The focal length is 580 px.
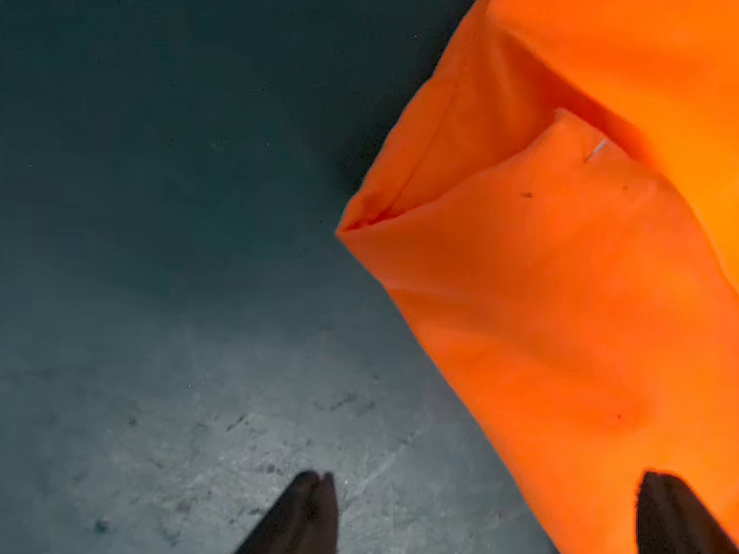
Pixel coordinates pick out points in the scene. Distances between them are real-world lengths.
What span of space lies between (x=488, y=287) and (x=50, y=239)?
0.363 feet

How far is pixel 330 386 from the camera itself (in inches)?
7.28

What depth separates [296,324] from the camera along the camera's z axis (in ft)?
0.590

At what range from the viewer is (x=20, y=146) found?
16.0 centimetres

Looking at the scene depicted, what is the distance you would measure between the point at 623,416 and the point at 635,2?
4.40 inches

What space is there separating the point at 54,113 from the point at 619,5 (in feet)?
0.510

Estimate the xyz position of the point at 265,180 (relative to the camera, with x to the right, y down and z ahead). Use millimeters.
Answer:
(-28, -27, 171)

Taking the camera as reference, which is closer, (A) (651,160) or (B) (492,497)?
(A) (651,160)

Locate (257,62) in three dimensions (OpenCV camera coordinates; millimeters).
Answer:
(-30, -57, 165)

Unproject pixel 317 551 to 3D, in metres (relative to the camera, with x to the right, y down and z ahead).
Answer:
(-0.006, 0.038, 0.096)

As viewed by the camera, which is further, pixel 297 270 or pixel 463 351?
pixel 297 270

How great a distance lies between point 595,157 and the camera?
13.4cm

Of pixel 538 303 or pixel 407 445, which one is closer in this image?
pixel 538 303

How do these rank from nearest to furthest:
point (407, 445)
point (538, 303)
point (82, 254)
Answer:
point (538, 303) < point (82, 254) < point (407, 445)

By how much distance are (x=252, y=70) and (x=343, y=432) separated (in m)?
0.104

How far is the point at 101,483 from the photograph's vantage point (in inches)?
7.00

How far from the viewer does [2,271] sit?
0.165 meters

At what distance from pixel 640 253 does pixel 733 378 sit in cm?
4.1

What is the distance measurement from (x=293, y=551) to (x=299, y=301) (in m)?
0.097

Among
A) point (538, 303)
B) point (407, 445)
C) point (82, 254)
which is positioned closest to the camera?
point (538, 303)

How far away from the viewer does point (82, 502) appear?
17.8cm

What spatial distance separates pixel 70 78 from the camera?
15.9cm

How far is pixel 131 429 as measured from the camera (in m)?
0.177
